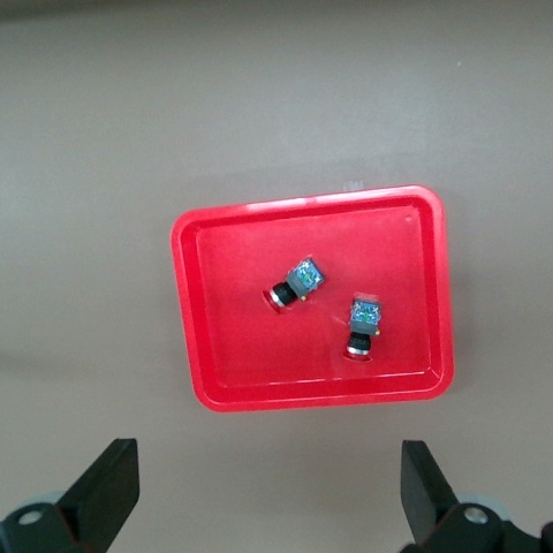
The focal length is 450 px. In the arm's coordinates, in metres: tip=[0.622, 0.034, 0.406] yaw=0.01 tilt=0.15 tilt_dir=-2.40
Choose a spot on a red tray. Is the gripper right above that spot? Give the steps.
Red tray: pixel (308, 398)
Where the gripper would land: (327, 270)
Gap right in the picture ≈ -0.025 m
Gap up in the picture ≈ -0.162 m
Picture right, in the arm's axes = (cos(yaw), sin(yaw)) = (cos(0.01), sin(0.01)) = (1.000, 0.010)
Picture up, in the arm's axes = (-sin(yaw), cos(yaw)) = (-0.010, 1.000)
Move = gap right × picture right + gap up × picture up = -0.025 × (1.000, 0.010) + (-0.162) × (-0.010, 1.000) = (-0.023, -0.162) m
Goal = tip + move = (0.622, 0.034) + (-0.023, -0.162) = (0.599, -0.128) m
Length of the move = √((-0.023)² + (-0.162)²) = 0.164 m
Lined up (within 0.02 m)? 0.164 ≥ 0.02, so no
